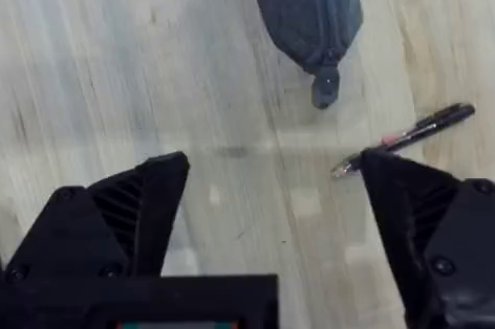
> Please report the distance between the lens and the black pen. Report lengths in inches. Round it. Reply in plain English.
The depth is 14 in.
